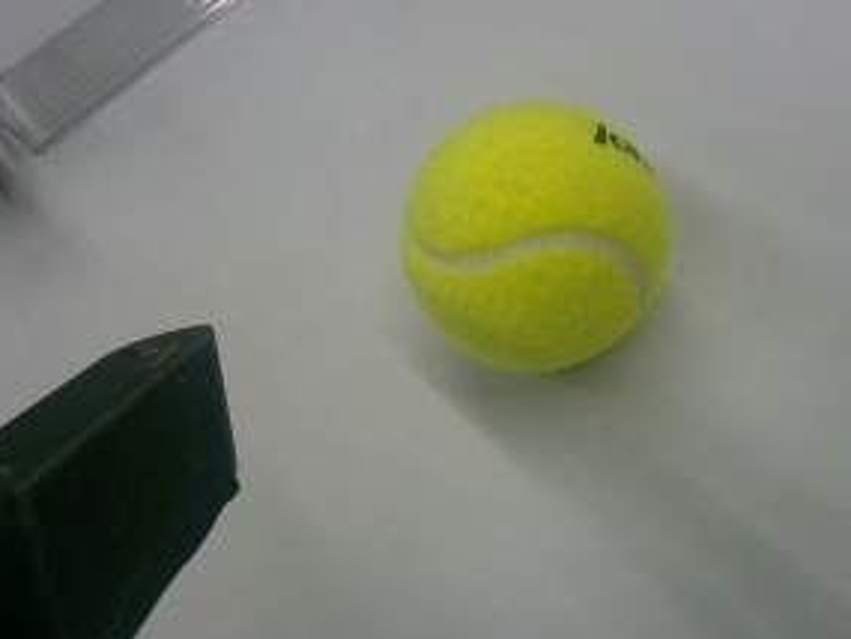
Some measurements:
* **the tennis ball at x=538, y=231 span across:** 6 cm
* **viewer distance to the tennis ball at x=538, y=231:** 13 cm
